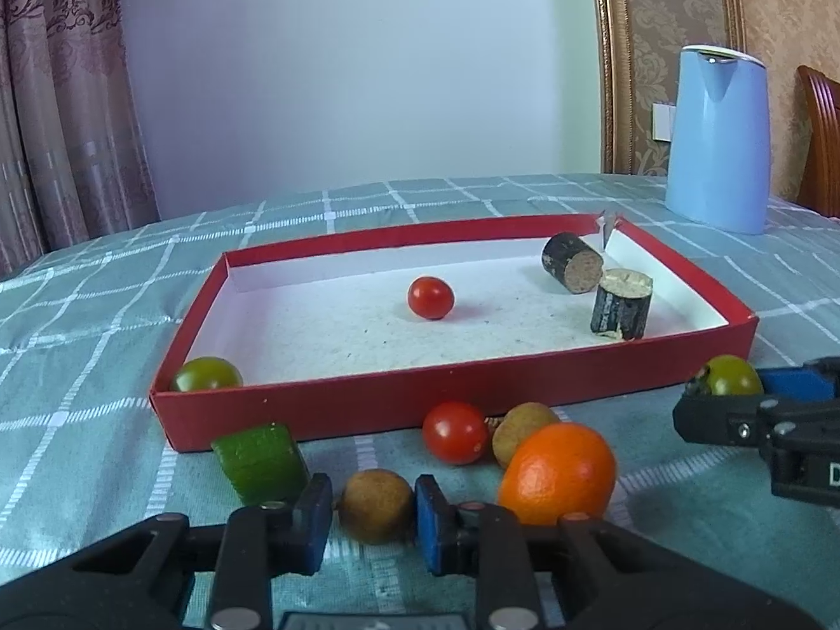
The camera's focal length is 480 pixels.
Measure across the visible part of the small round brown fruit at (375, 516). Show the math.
Actual size ≈ 2.5 cm
Edges: (375, 468), (375, 545)
Size in the image = 545 - 468 = 77 px
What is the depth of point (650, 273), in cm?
30.3
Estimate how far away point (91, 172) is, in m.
0.991
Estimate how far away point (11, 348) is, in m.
0.322
